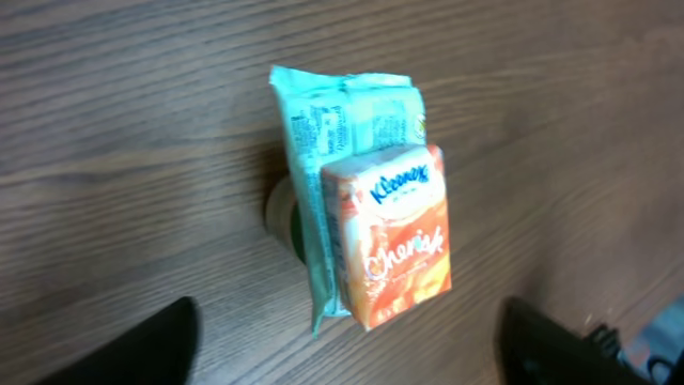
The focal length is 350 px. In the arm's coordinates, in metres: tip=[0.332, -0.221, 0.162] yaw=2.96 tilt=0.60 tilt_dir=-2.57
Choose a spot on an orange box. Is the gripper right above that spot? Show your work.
Orange box: pixel (383, 185)
Where the gripper would land: (233, 227)
Gap right in the picture ≈ 0.037 m
Gap up in the picture ≈ 0.034 m
Picture right, in the arm's axes = (cos(yaw), sin(yaw)) = (cos(2.96), sin(2.96)) = (-0.984, 0.181)
Picture up, in the arm's axes = (-sin(yaw), cos(yaw)) = (-0.181, -0.984)
Move = gap right × picture right + gap up × picture up = 0.037 × (-0.984, 0.181) + 0.034 × (-0.181, -0.984) = (-0.043, -0.027) m
New position = tip + move = (0.332, -0.221) + (-0.043, -0.027) = (0.289, -0.248) m
Distance to move = √((-0.043)² + (-0.027)²) = 0.051 m
Lined up (within 0.02 m)? 0.051 ≥ 0.02, so no
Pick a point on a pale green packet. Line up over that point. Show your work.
Pale green packet: pixel (353, 113)
Where the gripper would land: (233, 227)
Gap right in the picture ≈ 0.035 m
Gap up in the picture ≈ 0.066 m
Picture right, in the arm's axes = (cos(yaw), sin(yaw)) = (cos(2.96), sin(2.96)) = (-0.984, 0.181)
Picture up, in the arm's axes = (-sin(yaw), cos(yaw)) = (-0.181, -0.984)
Move = gap right × picture right + gap up × picture up = 0.035 × (-0.984, 0.181) + 0.066 × (-0.181, -0.984) = (-0.046, -0.059) m
New position = tip + move = (0.332, -0.221) + (-0.046, -0.059) = (0.286, -0.280) m
Distance to move = √((-0.046)² + (-0.059)²) = 0.075 m
Lined up before the move (within 0.02 m)? 0.075 ≥ 0.02, so no
